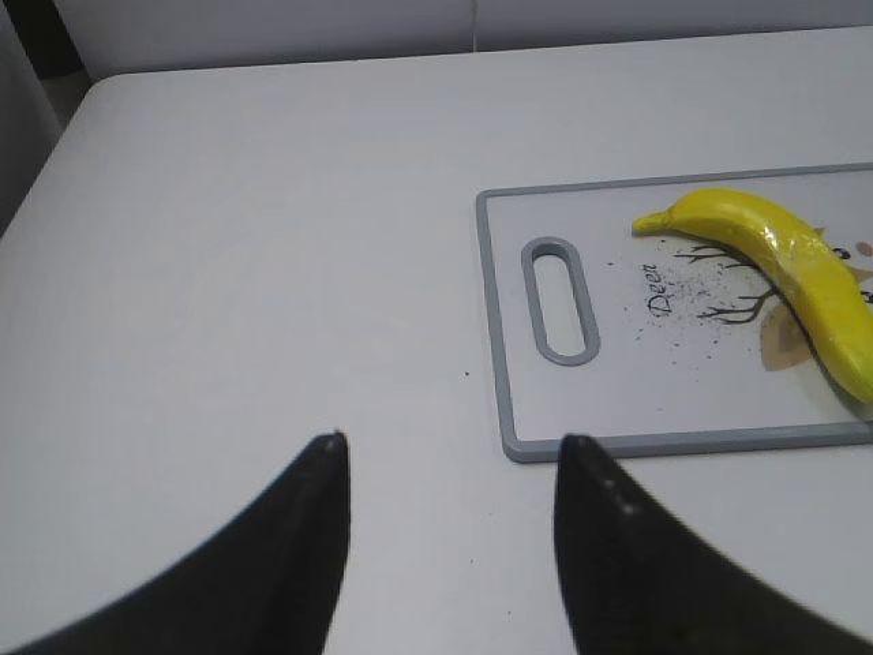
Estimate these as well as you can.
Operator: How much lateral travel brings the tool tip in line with the banana at [820, 287]? Answer in a sentence.
Robot: Seen from the wrist camera, the banana at [820, 287] is offset from the fingertips by 22.0 cm right.
Operator: What's the remaining forward stroke to the banana at [820, 287]? Answer in a sentence.
Robot: For the fingertips to be even with the banana at [820, 287], the arm must advance 27.8 cm.
